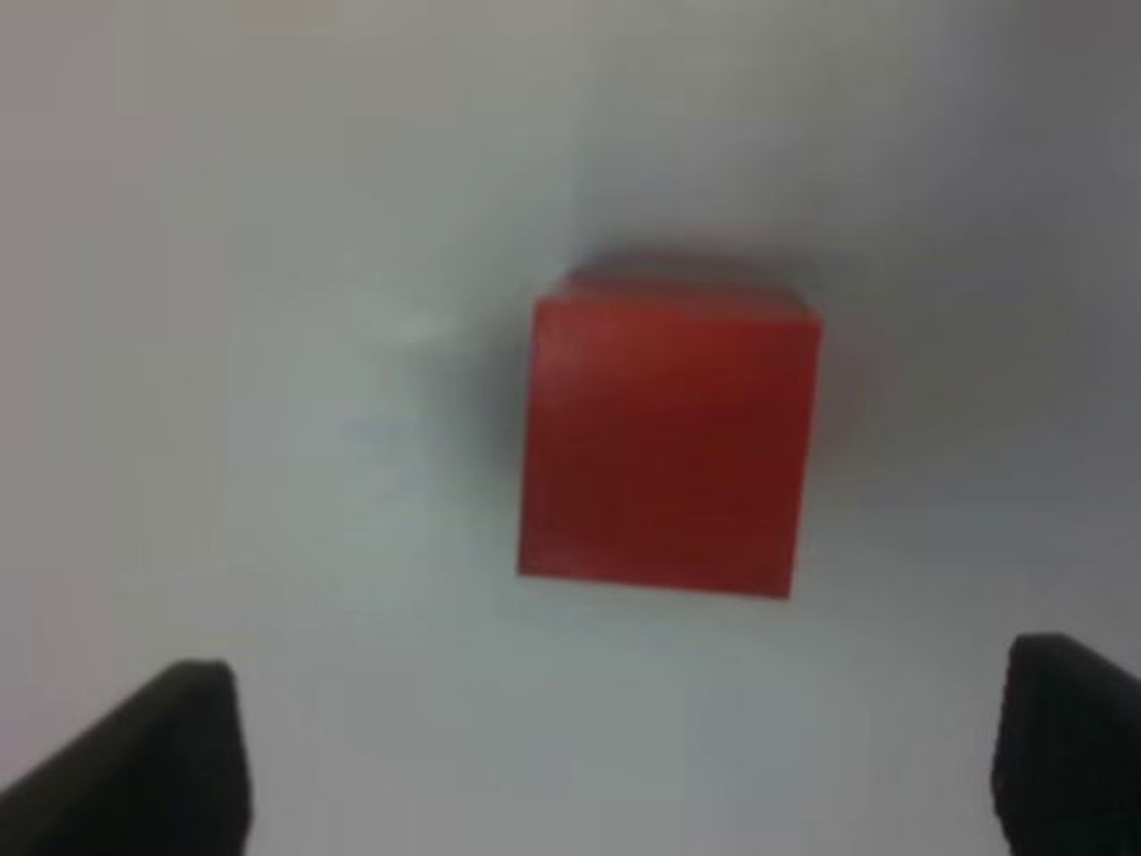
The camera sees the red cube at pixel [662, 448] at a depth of 15 centimeters.
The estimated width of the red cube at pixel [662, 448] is 4 centimeters.
